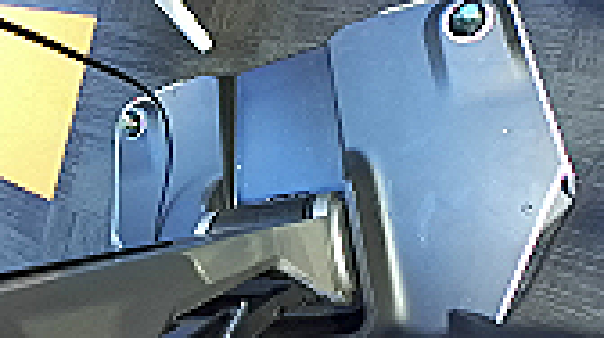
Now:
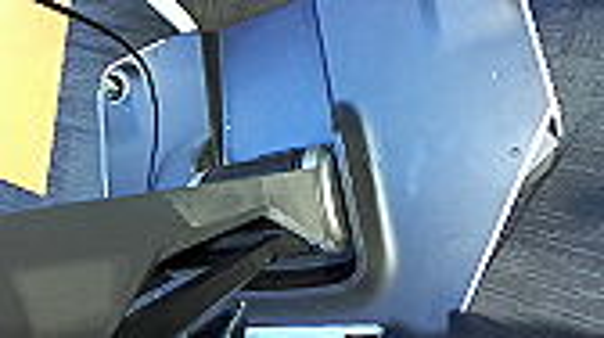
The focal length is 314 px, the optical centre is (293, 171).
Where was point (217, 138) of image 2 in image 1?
[228, 177]
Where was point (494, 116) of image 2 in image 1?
[505, 172]
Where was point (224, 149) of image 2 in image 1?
[235, 188]
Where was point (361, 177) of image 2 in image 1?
[371, 227]
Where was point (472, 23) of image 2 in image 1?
[482, 80]
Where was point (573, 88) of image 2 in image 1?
[582, 141]
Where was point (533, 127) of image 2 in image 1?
[546, 184]
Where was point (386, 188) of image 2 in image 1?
[396, 239]
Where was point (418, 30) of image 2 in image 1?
[429, 85]
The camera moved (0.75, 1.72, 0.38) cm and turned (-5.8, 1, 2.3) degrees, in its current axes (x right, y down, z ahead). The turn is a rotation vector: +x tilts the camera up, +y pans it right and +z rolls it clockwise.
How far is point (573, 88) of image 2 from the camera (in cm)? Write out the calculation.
Match in image 1: (582, 141)
Lens distortion: small
Corrected for the turn = (582, 141) rotated by (5.8, -1, -2.3) degrees = (575, 98)
Shift in y = 98 - 88 = 10 px
Pixels from centre = 98 - 171 = -73 px
Depth = (focal length * move down - pixels from centre * move ahead) / shift = (314 * 1.72 - (-73) * 0.38) / 10 = (540.08 - (-27.74)) / 10 = 567.82 / 10 = 56.8 cm
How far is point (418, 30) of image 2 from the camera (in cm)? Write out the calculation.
Match in image 1: (429, 85)
Lens distortion: small
Corrected for the turn = (429, 85) rotated by (5.8, -1, -2.3) degrees = (423, 45)
Shift in y = 45 - 30 = 15 px
Pixels from centre = 45 - 171 = -126 px
Depth = (focal length * move down - pixels from centre * move ahead) / shift = (314 * 1.72 - (-126) * 0.38) / 15 = (540.08 - (-47.88)) / 15 = 587.96 / 15 = 39.2 cm
